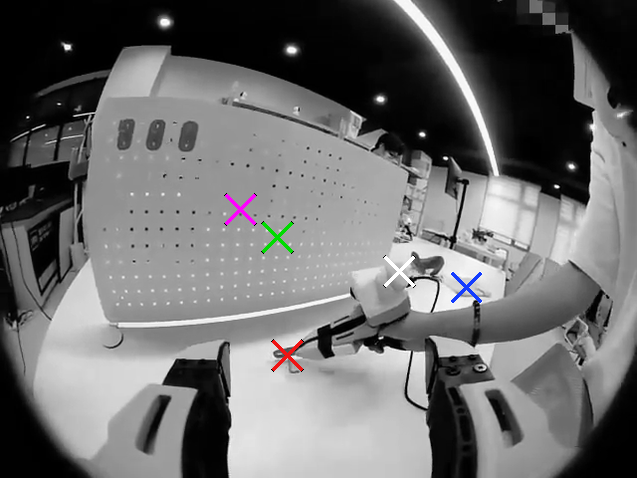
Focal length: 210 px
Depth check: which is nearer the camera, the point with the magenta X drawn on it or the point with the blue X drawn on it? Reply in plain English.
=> Between the point with the magenta X drawn on it and the point with the blue X drawn on it, the one closer to the camera is the point with the magenta X drawn on it.
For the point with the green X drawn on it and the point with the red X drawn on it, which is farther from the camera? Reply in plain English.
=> Of the point with the green X drawn on it and the point with the red X drawn on it, the more remote from the camera is the point with the green X drawn on it.
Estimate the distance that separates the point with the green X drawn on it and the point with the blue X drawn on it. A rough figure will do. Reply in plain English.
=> A string stretched from the point with the green X drawn on it to the point with the blue X drawn on it would measure 85cm.
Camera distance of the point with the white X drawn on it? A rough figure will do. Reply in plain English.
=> The depth at the point with the white X drawn on it is 24cm.
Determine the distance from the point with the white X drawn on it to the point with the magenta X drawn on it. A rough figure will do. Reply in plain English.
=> The distance separating the point with the white X drawn on it and the point with the magenta X drawn on it is roughly 25cm.
